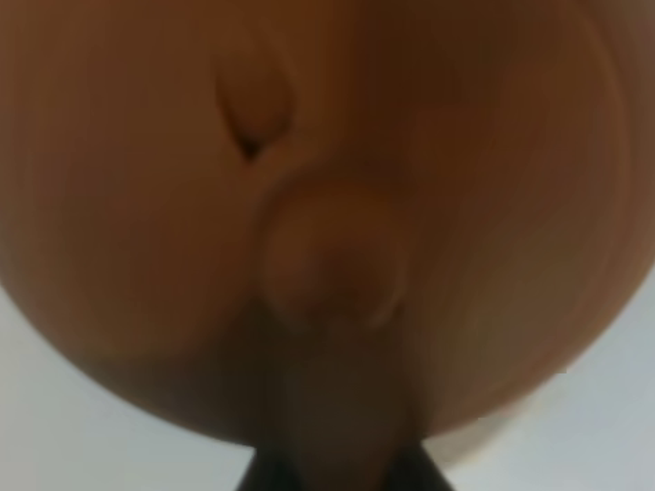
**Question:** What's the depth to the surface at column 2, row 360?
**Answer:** 24.6 cm

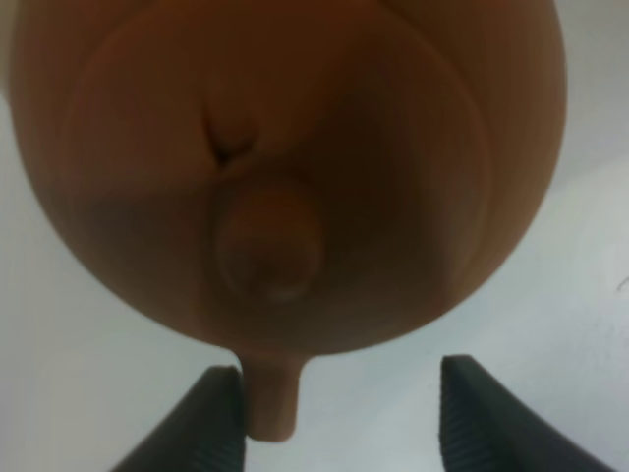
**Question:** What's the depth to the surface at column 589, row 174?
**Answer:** 15.4 cm

